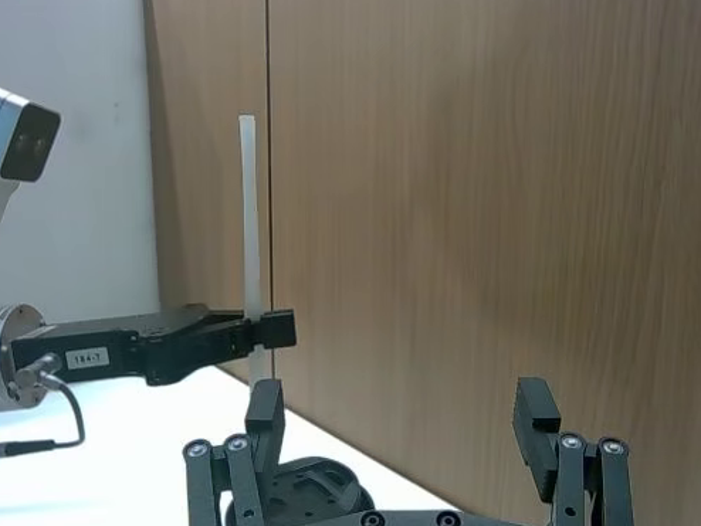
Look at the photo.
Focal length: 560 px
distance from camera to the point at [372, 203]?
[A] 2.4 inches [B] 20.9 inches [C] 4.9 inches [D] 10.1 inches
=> [B] 20.9 inches
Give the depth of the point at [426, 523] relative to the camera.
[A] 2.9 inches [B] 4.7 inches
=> [B] 4.7 inches
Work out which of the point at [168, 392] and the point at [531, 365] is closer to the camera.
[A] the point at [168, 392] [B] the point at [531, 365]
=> [B] the point at [531, 365]
